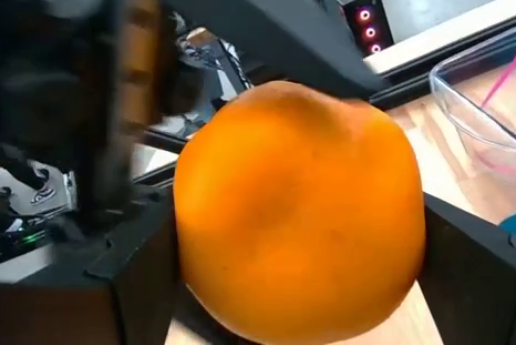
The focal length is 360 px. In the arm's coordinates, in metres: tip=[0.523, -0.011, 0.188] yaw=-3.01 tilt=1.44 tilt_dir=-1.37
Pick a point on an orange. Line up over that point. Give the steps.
Orange: at (299, 212)
Where the gripper would land: (298, 204)
Offset right in the picture ≈ 0.005 m
Offset up in the picture ≈ -0.019 m
Picture right, in the arm's axes = (cos(yaw), sin(yaw)) = (cos(-3.01), sin(-3.01)) = (-0.991, -0.131)
Picture up, in the arm's axes = (-sin(yaw), cos(yaw)) = (0.131, -0.991)
Move = offset right × picture right + offset up × picture up = 0.005 × (-0.991, -0.131) + (-0.019) × (0.131, -0.991) = (-0.007, 0.018) m
Goal = tip + move = (0.523, -0.011) + (-0.007, 0.018) = (0.516, 0.007) m
Length of the move = √((-0.007)² + 0.018²) = 0.019 m
Lined up before the move (within 0.02 m)? 0.019 < 0.02, so yes
